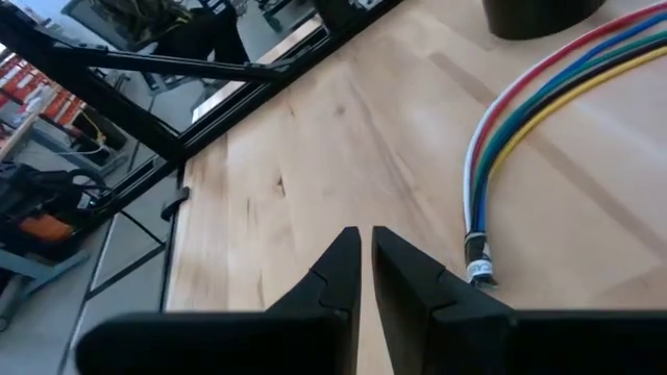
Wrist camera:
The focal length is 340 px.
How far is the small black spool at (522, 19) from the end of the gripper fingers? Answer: Close to 12.3 in.
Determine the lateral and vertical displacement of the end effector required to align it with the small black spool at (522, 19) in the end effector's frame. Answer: The gripper should go 6.5 in to the right and 3.6 in up.
